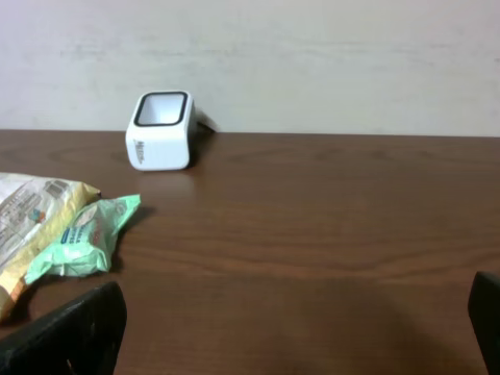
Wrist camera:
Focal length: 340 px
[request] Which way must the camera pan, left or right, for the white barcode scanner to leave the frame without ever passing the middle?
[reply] right
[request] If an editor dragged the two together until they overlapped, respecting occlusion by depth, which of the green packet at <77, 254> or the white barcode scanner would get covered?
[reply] the white barcode scanner
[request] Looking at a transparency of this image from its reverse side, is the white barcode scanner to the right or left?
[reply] right
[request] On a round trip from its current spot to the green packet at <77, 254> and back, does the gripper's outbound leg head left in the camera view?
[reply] yes
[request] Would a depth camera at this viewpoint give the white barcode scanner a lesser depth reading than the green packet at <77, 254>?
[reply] no
